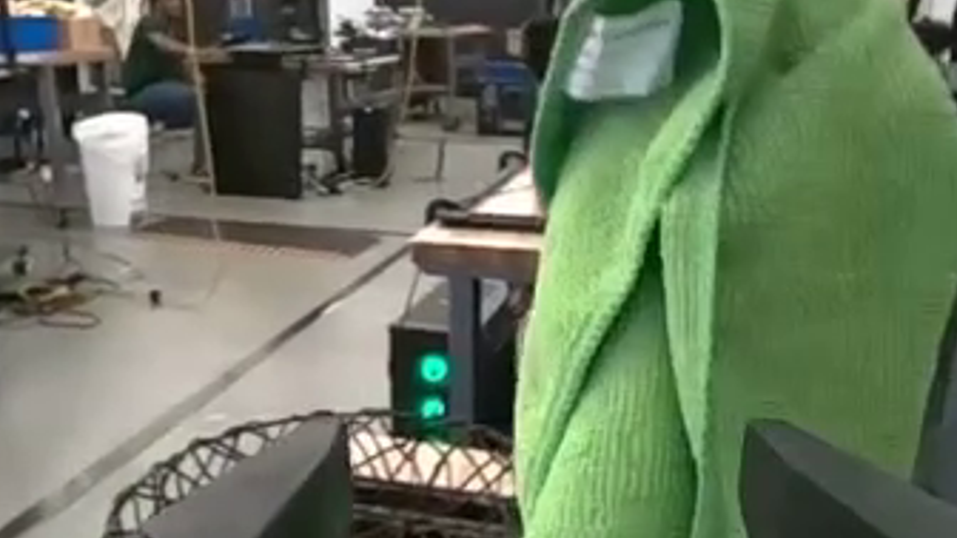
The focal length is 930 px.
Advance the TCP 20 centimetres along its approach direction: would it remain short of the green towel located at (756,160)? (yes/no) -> No
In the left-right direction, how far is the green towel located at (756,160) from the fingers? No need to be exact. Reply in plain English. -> 4 centimetres to the right.
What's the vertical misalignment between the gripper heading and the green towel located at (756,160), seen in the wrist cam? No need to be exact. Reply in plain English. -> A correction of 2 centimetres up.
